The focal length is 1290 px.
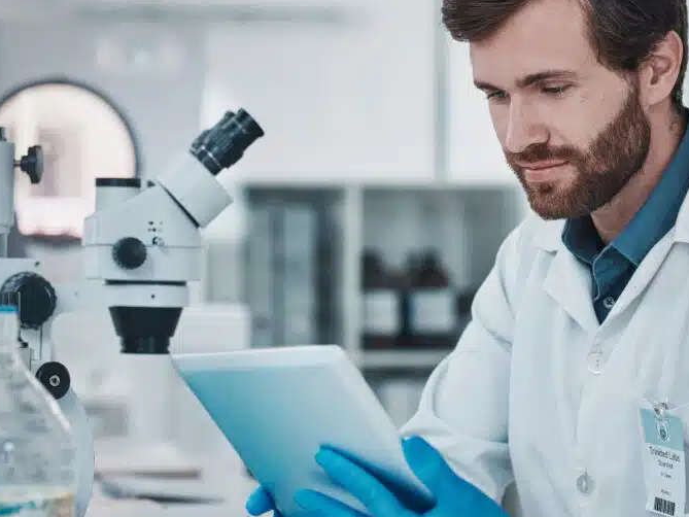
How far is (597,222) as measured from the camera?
1629 mm

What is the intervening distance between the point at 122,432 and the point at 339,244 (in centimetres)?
191

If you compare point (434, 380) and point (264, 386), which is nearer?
point (264, 386)

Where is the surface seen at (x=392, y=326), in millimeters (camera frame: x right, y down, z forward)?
(203, 288, 5393)

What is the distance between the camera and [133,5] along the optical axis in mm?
6145

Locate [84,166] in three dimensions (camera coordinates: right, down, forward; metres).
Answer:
(-0.54, -0.19, 2.70)

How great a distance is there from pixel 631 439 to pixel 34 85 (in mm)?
980

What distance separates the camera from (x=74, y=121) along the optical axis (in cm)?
251

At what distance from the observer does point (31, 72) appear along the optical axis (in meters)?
6.00

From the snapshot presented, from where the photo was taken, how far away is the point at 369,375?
18.1 feet

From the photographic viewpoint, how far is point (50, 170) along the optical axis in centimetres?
247

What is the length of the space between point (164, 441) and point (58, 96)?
1598 millimetres

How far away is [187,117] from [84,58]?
560 millimetres

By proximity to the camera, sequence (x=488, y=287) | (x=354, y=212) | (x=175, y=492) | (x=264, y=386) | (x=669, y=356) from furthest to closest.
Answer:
(x=354, y=212), (x=175, y=492), (x=488, y=287), (x=669, y=356), (x=264, y=386)

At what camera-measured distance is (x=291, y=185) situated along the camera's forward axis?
17.9 feet

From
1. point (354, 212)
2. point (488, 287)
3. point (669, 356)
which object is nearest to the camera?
point (669, 356)

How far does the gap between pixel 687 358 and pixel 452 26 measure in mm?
480

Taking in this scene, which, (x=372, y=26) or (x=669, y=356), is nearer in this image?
(x=669, y=356)

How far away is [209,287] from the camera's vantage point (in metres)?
5.90

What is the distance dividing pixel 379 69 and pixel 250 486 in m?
3.82

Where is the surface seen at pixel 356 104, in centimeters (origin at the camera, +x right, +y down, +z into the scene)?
(6, -74, 617)

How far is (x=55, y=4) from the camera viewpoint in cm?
614
